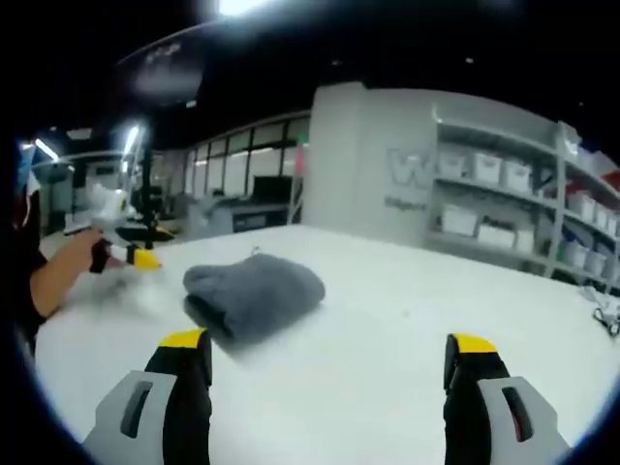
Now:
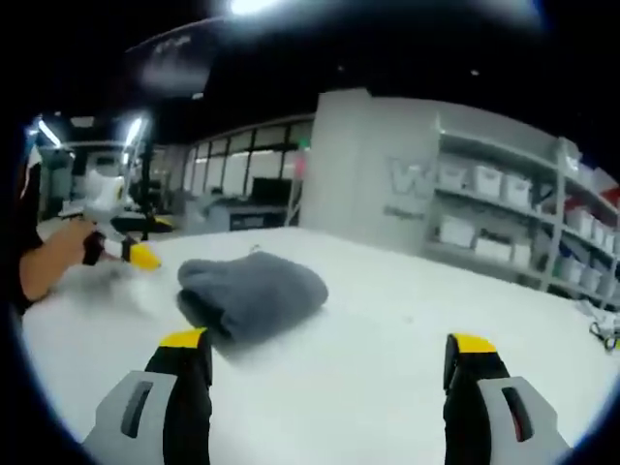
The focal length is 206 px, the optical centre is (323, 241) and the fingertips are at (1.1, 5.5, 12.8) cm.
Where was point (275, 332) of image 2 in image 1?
[275, 330]
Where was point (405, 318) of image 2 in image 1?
[403, 312]
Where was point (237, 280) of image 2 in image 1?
[238, 282]
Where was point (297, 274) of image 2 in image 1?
[295, 274]
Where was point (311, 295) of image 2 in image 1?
[309, 294]
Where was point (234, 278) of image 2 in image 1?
[235, 280]
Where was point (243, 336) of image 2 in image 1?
[243, 335]
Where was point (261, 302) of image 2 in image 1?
[260, 302]
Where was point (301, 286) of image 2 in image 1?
[299, 285]
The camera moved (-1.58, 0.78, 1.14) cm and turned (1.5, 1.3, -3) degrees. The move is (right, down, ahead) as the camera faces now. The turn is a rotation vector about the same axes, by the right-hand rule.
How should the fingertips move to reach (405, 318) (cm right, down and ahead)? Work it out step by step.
Match in image 1: (403, 312)
Lens distortion: too large to triangulate
Estimated depth ≈ 33.3 cm
Right of the camera ≈ 14.8 cm
Down from the camera ≈ 13.9 cm
From the fingertips = (right, down, depth) - fingertips = (14.8, 13.9, 33.3) - (1.1, 5.5, 12.8) = (13.7, 8.4, 20.5) cm
Between the fingers? no
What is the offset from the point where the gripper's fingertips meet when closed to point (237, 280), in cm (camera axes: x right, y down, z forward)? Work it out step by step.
Match in image 1: (238, 282)
Lens distortion: small
Corrected for the turn = (238, 282) rotated by (-1.5, -1.3, 3) degrees = (230, 283)
Shift in x = 230 - 237 = -7 px, too small to triangulate
Estimated depth ≈ 24.0 cm
Right of the camera ≈ -10.7 cm
Down from the camera ≈ 4.9 cm
From the fingertips = (right, down, depth) - fingertips = (-10.7, 4.9, 24.0) - (1.1, 5.5, 12.8) = (-11.8, -0.6, 11.2) cm
Between the fingers? no
